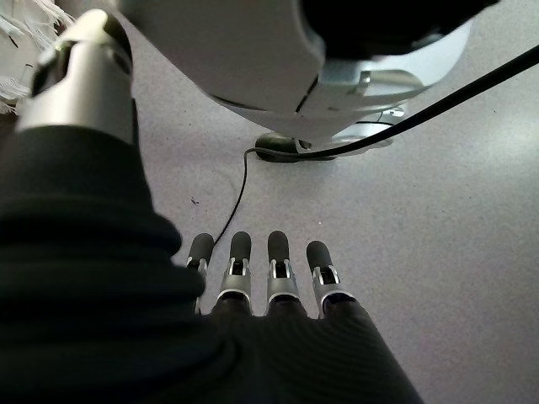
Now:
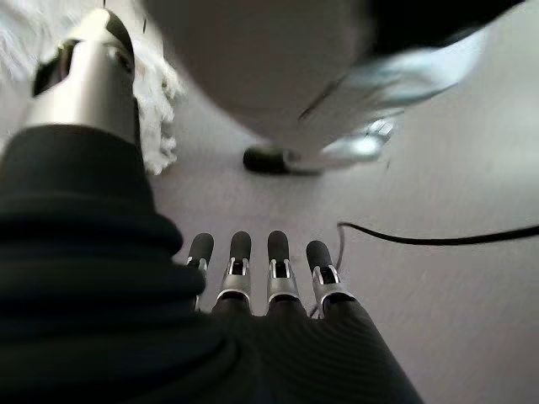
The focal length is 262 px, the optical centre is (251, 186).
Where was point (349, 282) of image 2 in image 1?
[248, 223]
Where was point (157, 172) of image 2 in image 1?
hidden
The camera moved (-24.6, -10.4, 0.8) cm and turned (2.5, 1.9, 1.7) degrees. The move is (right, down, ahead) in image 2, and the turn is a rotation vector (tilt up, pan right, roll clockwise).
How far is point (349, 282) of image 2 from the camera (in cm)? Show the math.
Match in image 1: (248, 223)
Lens distortion: small
Without the rotation = (248, 223) rotated by (-2.5, -1.9, -1.7) degrees = (241, 235)
Parallax in x = 241 - 349 = -108 px
Pixels from centre = 241 - 251 = -10 px
Depth = (focal length * move right - pixels from centre * move ahead) / parallax = (262 * (-24.6) - (-10) * 0.8) / (-108) = (-6445.2 - (-8)) / (-108) = -6437.2 / (-108) = 59.6 cm
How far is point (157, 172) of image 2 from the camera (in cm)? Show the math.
Match in image 1: hidden, so can't triangulate
Depth by eye ≈ 56.1 cm
